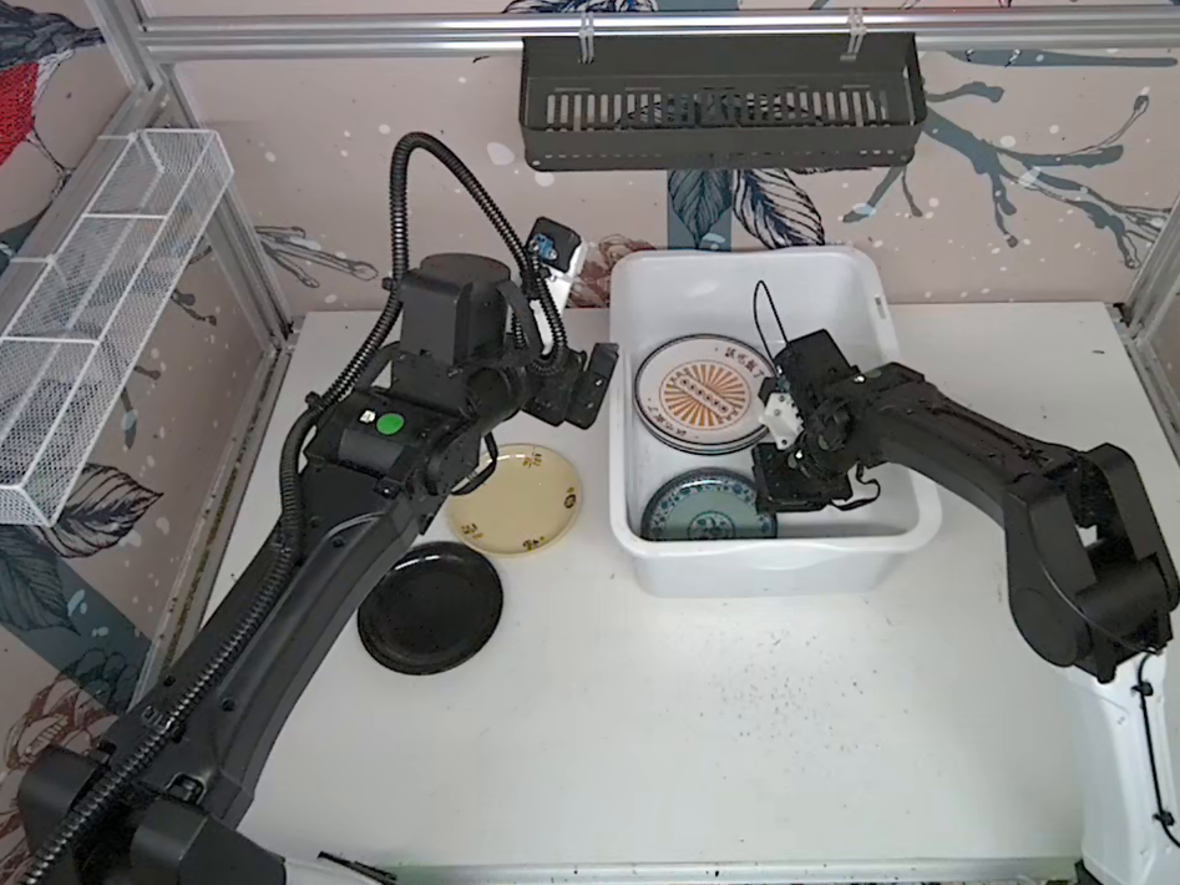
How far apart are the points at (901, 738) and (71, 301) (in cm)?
86.8
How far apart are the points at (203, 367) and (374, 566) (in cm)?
74.9
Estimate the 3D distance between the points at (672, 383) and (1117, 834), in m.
0.663
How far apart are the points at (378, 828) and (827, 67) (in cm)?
86.9
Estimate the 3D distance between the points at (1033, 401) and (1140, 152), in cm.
32.0
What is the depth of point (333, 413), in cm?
55.2
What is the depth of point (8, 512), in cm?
65.6
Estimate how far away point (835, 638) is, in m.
0.943
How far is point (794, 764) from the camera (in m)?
0.855
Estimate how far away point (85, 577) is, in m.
0.885
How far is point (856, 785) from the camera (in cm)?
84.7
